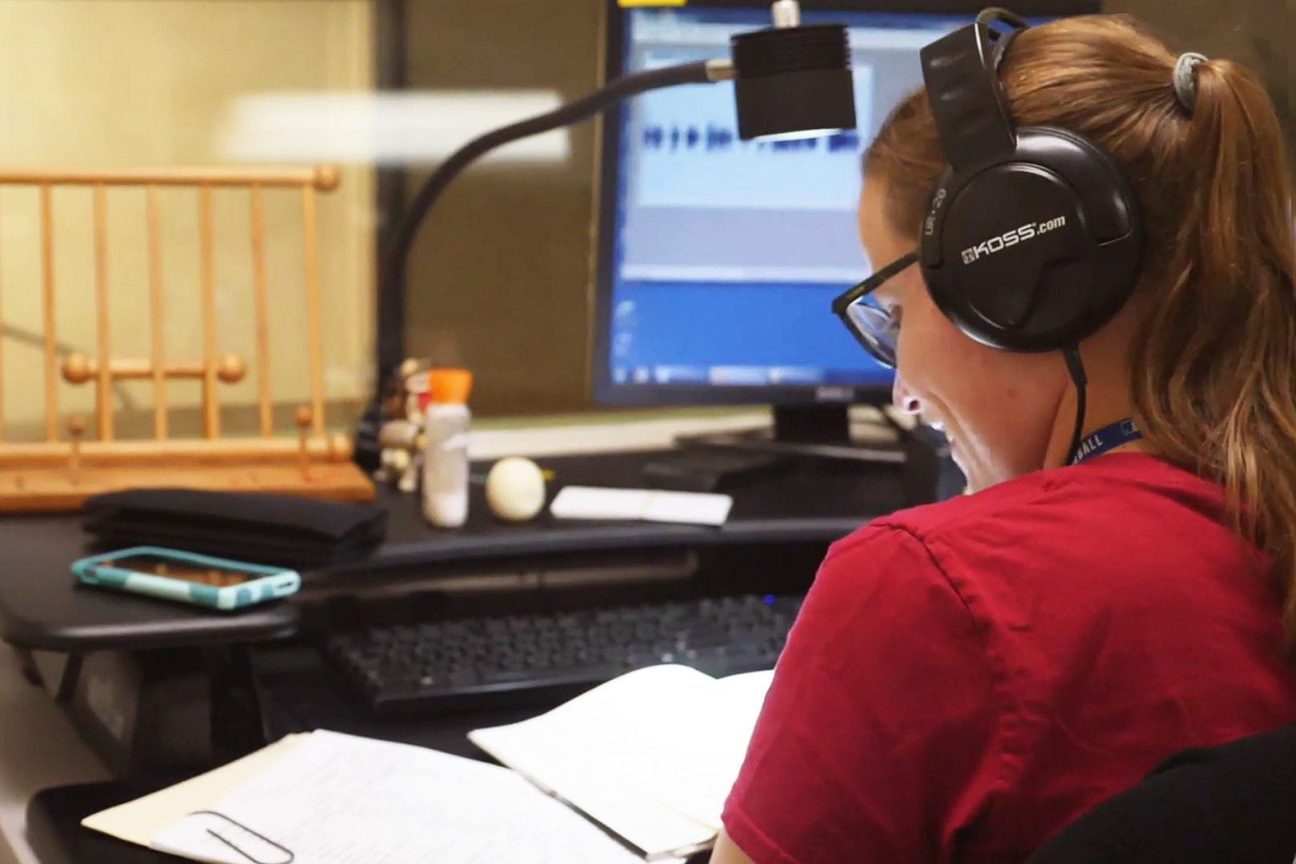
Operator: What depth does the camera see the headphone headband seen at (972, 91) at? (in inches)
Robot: 45.2 in
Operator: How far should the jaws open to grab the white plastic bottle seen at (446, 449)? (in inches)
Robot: 1.2 in
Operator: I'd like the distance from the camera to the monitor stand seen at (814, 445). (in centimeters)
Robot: 184.7 cm
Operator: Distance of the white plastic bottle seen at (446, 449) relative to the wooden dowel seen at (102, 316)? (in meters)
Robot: 0.290 m
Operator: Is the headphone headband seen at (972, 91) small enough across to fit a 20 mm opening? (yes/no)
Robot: no
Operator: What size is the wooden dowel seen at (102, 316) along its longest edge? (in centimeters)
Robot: 18.9 cm
